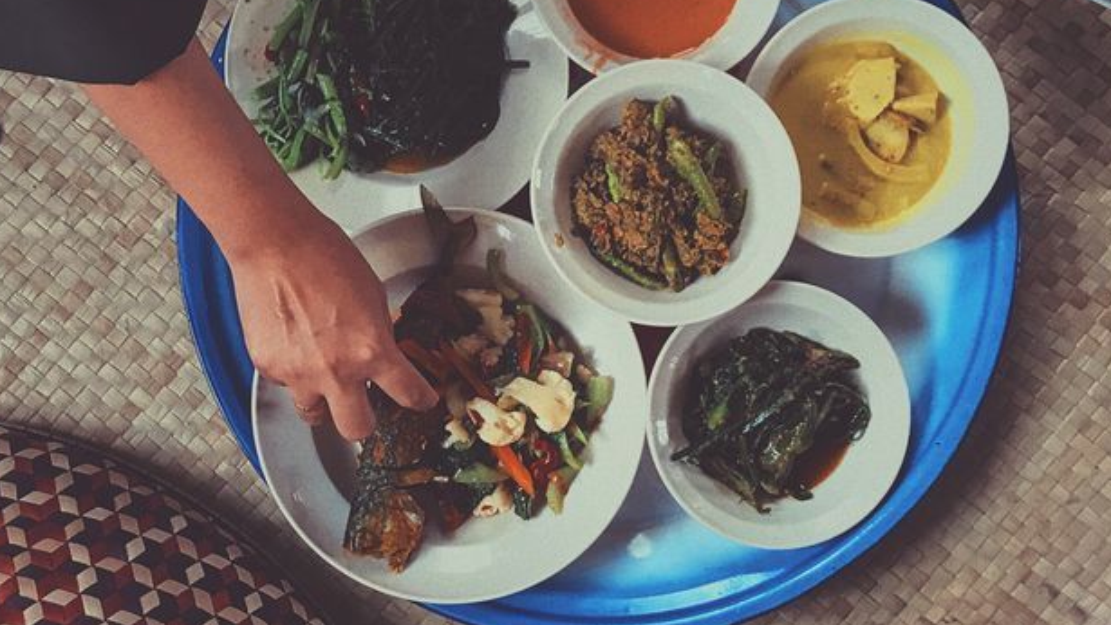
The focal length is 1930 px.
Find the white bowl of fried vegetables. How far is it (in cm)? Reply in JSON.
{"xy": [485, 427], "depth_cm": 109.5}
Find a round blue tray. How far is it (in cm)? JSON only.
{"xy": [898, 291], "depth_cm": 114.0}
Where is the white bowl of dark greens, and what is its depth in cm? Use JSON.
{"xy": [394, 60], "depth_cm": 109.8}
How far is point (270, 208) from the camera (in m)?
0.997
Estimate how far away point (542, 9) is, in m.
1.099
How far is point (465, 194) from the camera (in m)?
1.125
